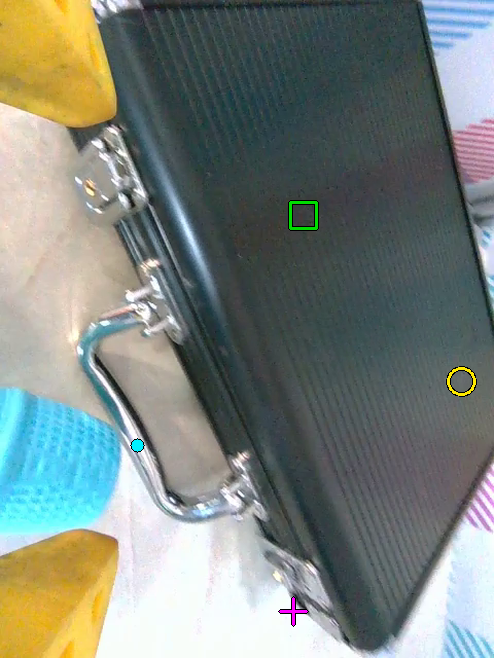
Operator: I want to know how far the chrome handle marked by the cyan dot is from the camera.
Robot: 174 millimeters
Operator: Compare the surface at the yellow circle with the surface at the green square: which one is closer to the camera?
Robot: the surface at the green square
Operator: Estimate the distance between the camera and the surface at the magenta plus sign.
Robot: 241 millimeters
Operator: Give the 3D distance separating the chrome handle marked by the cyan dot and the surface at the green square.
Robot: 119 millimeters
